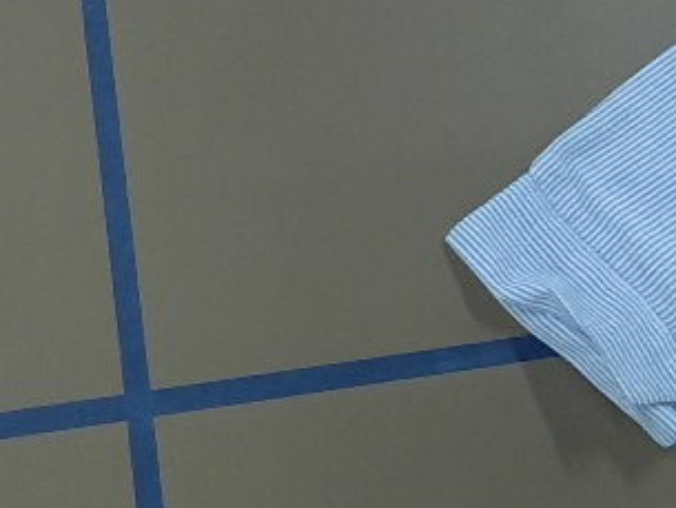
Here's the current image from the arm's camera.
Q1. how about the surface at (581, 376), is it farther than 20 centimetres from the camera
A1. yes

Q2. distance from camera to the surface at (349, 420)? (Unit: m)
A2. roughly 0.40 metres

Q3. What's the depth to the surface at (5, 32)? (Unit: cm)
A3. roughly 41 centimetres

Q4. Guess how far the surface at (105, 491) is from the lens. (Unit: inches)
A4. roughly 15 inches

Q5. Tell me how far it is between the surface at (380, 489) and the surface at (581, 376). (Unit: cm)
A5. roughly 9 centimetres

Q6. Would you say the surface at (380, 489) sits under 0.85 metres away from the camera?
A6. yes

